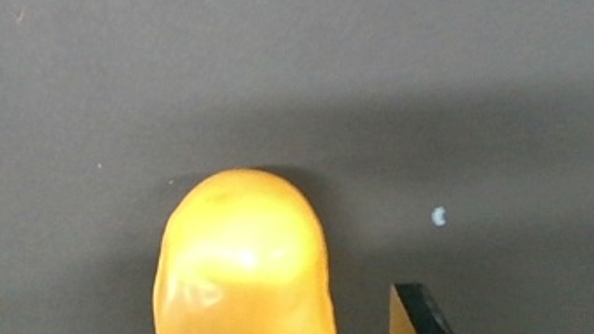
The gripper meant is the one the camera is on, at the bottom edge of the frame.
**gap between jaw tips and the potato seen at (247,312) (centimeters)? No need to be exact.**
4 cm, roughly.

